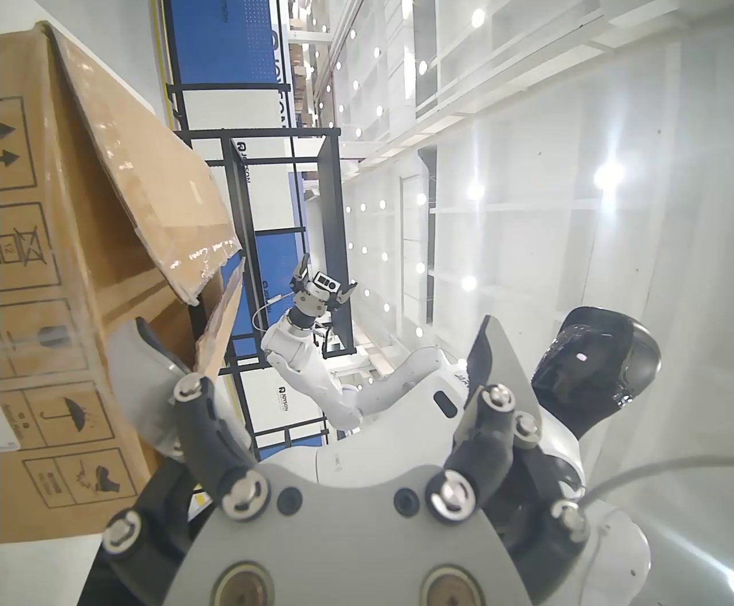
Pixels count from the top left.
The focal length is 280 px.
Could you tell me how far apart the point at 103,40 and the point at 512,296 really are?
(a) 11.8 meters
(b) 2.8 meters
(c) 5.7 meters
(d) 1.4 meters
(c) 5.7 meters
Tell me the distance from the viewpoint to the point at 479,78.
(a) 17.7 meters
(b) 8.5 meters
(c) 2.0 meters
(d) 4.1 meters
(d) 4.1 meters
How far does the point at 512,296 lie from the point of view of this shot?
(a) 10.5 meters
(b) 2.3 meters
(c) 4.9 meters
(c) 4.9 meters
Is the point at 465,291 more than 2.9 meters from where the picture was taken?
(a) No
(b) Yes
(b) Yes
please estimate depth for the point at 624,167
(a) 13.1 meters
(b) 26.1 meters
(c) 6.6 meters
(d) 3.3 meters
(d) 3.3 meters
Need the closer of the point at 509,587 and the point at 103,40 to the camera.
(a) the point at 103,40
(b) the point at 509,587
(b) the point at 509,587
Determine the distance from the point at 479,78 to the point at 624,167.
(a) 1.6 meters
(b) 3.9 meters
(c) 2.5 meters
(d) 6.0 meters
(c) 2.5 meters
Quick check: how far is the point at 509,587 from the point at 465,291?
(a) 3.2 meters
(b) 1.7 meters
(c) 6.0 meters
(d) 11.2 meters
(c) 6.0 meters
